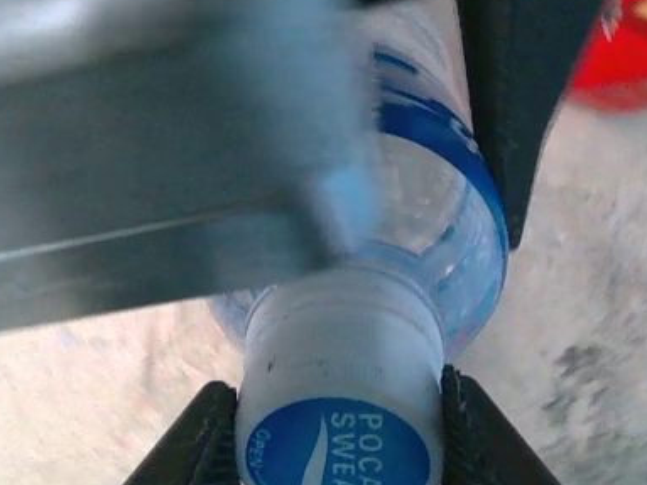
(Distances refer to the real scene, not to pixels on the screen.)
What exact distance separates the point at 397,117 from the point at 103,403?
18.8 cm

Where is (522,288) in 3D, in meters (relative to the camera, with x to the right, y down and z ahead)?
(0.103, 0.023, 0.343)

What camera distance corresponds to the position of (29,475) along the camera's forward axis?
250 millimetres

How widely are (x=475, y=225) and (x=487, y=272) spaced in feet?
0.034

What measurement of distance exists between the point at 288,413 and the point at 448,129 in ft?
0.207

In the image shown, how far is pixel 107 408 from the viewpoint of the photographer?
10.20 inches

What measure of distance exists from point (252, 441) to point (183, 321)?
7.44 inches

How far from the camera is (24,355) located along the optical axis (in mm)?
244

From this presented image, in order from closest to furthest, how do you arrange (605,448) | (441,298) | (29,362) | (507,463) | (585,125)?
(507,463)
(441,298)
(29,362)
(585,125)
(605,448)

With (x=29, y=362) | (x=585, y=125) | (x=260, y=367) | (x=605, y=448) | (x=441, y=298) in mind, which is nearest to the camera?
(x=260, y=367)

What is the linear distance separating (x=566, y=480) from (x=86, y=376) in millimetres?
261

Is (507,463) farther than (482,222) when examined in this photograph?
No

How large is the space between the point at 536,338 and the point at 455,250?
25.3 cm

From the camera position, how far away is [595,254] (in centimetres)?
36.3

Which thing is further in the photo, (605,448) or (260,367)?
(605,448)

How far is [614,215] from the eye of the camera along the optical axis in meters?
0.367

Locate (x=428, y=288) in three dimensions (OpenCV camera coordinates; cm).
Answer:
(1.8, 0.8, 11.4)

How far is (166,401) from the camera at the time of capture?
0.269 m

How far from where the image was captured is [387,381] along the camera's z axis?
0.293 feet

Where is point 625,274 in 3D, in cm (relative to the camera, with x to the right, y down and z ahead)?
(17.2, 1.8, 37.5)

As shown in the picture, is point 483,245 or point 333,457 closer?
point 333,457

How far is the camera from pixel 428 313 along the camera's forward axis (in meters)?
0.105

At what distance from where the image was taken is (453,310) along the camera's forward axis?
12.1 centimetres
